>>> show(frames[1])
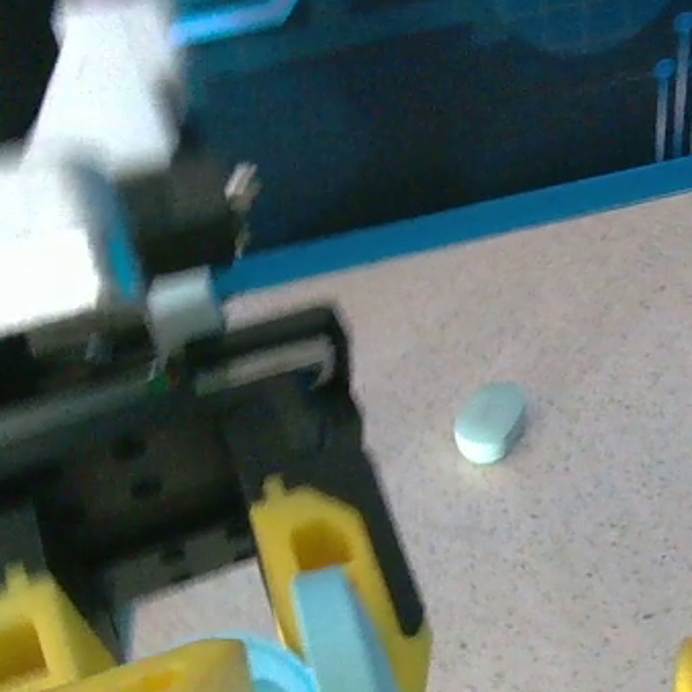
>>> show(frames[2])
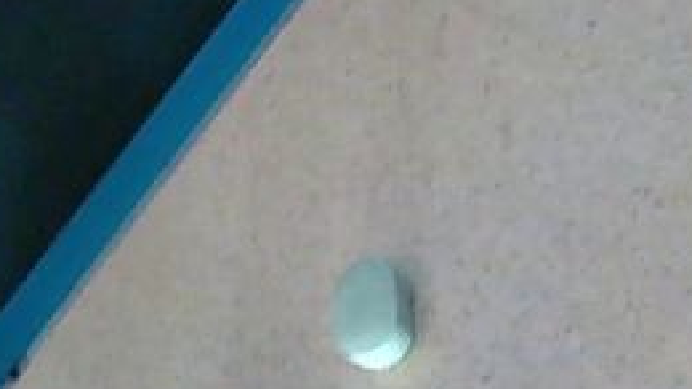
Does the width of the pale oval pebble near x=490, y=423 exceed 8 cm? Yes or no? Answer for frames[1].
no
